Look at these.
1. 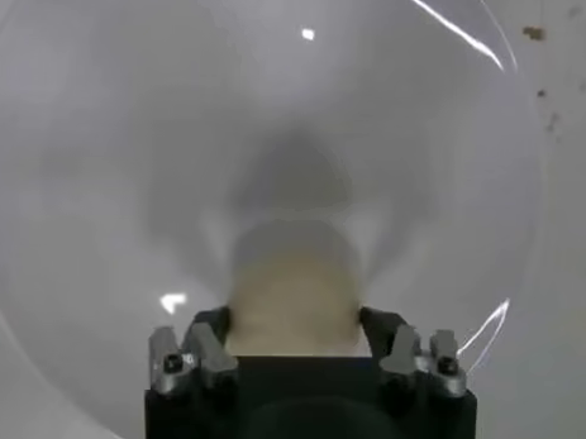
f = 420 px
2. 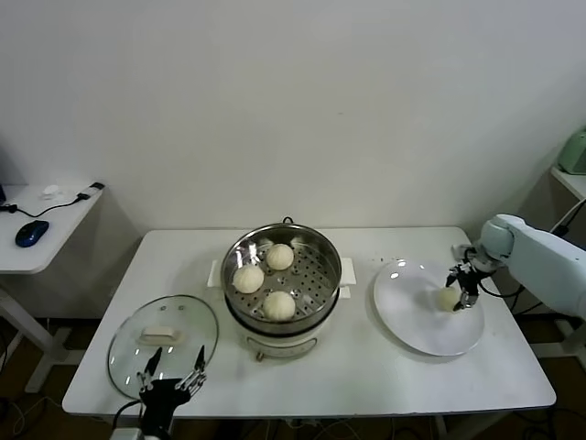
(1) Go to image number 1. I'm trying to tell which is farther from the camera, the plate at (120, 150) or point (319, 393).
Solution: The plate at (120, 150).
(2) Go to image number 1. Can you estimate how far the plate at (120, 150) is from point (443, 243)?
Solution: 20.0 cm.
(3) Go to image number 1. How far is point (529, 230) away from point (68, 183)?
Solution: 27.8 cm.
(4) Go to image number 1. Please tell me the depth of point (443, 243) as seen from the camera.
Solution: 25.8 cm.
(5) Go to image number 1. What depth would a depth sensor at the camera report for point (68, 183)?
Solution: 22.8 cm.
